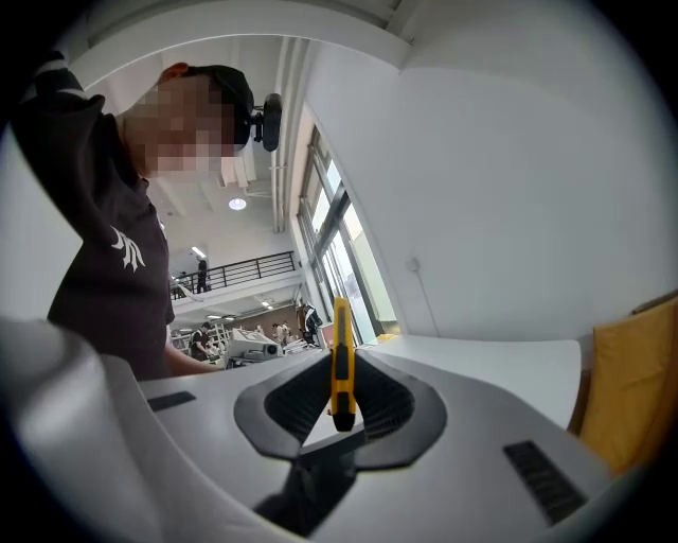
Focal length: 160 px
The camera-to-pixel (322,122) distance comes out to one hundred seventy-four centimetres.
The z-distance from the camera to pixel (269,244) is five hundred forty-five centimetres.
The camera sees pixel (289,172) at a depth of three hundred fifty-six centimetres.
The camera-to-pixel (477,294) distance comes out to seventy-two centimetres.
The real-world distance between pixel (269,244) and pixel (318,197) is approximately two hundred eighty-three centimetres.
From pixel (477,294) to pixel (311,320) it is three hundred eighty-three centimetres.
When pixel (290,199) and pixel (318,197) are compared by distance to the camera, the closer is pixel (318,197).
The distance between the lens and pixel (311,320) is four hundred three centimetres.
